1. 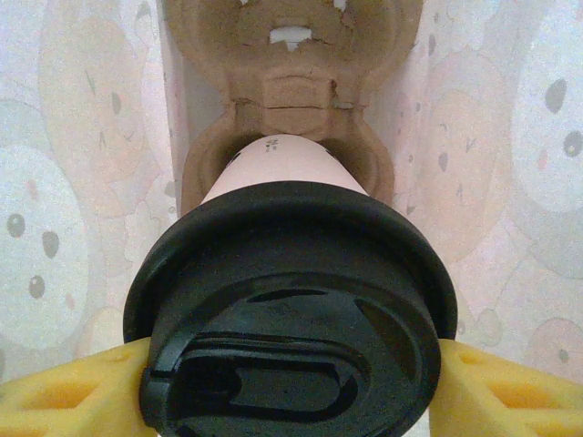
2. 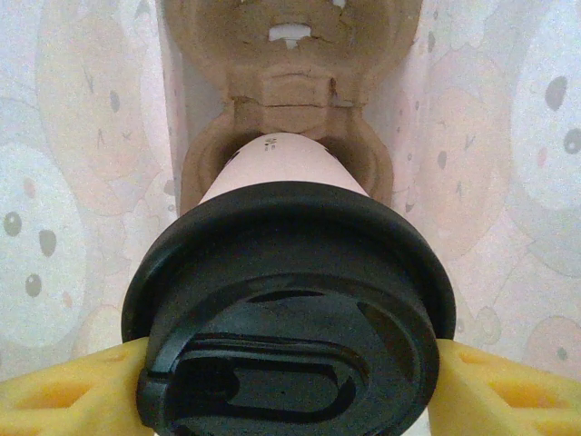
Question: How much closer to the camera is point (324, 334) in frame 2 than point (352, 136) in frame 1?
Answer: 0.12 m.

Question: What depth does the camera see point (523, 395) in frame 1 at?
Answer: Around 0.07 m.

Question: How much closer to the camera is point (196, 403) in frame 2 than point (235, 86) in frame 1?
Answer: 0.10 m.

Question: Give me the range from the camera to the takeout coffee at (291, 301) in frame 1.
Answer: Around 0.07 m.

